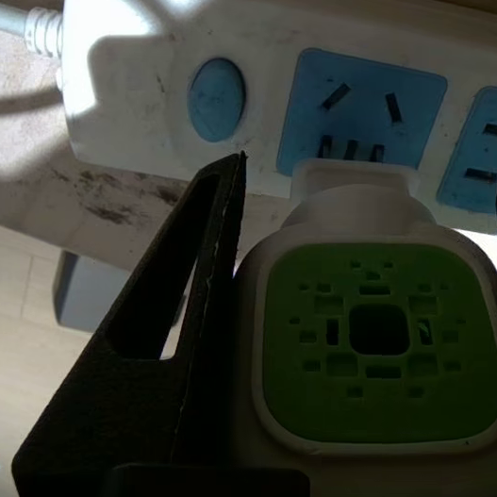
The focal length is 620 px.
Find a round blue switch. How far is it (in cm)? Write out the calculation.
Location: (216, 98)
Edge pixels: (216, 57), (216, 142)
Size in the image = 142 - 57 = 85 px
Physical size ≈ 2.1 cm
Distance = focal length × physical size / size in the image = 620 × 2.1 / 85 = 15.3 cm
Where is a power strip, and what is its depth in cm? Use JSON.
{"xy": [256, 31], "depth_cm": 13.5}
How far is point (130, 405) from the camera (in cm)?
7.0
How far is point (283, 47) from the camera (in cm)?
13.7
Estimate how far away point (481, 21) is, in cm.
14.8
